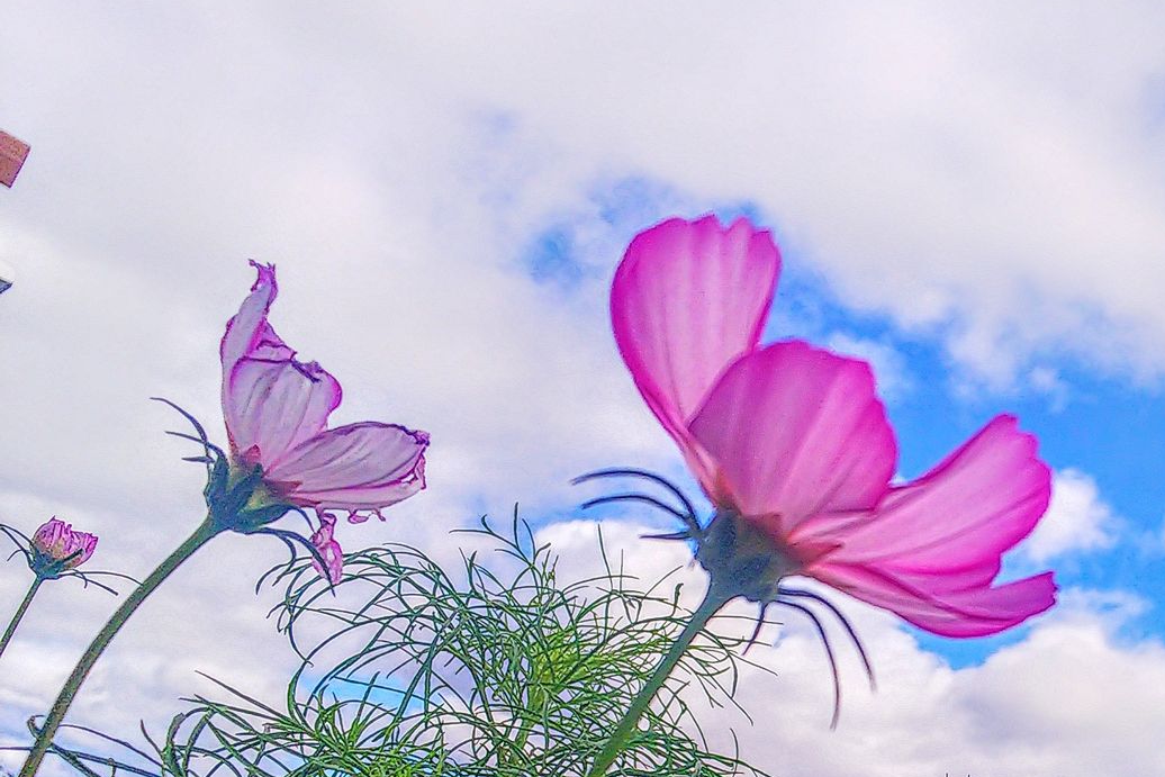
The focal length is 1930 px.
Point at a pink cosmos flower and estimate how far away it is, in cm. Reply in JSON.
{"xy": [816, 448], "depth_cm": 22.3}
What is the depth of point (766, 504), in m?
0.227
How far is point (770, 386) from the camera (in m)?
0.220
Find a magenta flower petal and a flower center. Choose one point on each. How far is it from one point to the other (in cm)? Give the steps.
Magenta flower petal: pixel (951, 509), depth ~ 23.2 cm
Flower center: pixel (742, 558), depth ~ 22.9 cm
Offset in the image plane ~ 2.6 cm
Depth offset = 23.2 - 22.9 = 0.3 cm
Total distance = sqrt(offset in the image plane**2 + depth offset**2) = sqrt(2.6**2 + 0.3**2) = 2.6 cm
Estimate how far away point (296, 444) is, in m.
0.300
